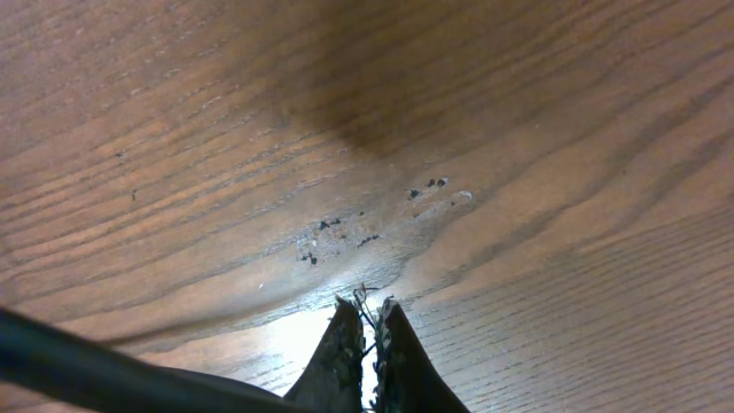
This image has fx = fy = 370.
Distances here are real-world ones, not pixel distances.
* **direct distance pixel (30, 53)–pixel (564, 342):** 26.8 cm
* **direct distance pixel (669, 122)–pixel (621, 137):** 2.0 cm
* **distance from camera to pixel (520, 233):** 16.5 cm
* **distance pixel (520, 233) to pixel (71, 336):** 21.7 cm
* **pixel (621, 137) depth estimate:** 15.6 cm
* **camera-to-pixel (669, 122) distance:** 15.5 cm
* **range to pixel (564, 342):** 17.4 cm
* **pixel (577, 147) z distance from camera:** 15.8 cm
